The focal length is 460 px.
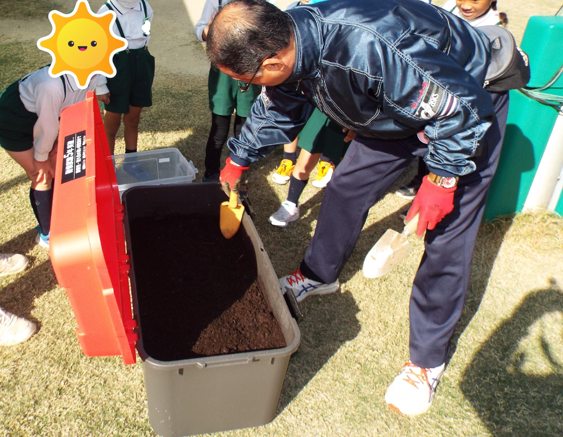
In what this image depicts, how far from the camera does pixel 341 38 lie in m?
1.34

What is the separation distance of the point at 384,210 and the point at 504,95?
61.9 inches

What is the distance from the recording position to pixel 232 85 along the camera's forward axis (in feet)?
9.24

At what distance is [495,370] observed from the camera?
2.13m

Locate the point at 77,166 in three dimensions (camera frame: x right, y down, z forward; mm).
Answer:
(-688, -175, 1534)

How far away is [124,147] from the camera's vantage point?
3.44 m

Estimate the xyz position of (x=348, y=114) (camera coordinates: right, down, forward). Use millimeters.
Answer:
(224, -350, 1532)

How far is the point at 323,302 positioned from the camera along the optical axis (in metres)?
2.39

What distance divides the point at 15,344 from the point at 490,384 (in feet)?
7.01

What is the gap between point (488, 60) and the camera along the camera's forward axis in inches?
60.7

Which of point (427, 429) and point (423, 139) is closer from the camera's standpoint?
point (423, 139)

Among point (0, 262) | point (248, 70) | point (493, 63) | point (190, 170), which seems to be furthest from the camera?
point (190, 170)

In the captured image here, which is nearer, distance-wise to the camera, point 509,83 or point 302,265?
point 509,83

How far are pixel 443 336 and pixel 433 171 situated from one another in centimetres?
78

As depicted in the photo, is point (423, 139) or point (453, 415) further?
point (453, 415)

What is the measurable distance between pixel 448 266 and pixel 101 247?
1.28 metres

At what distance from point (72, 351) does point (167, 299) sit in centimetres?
47

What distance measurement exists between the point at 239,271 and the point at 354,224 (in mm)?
613

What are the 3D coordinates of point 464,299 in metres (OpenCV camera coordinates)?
(0.75, 0.33, 1.87)

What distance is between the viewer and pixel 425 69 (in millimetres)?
1278

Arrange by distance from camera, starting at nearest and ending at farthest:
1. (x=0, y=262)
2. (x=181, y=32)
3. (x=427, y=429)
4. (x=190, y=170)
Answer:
(x=427, y=429) < (x=0, y=262) < (x=190, y=170) < (x=181, y=32)

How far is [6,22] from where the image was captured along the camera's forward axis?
5.87 metres

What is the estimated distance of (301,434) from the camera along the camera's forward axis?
5.98ft
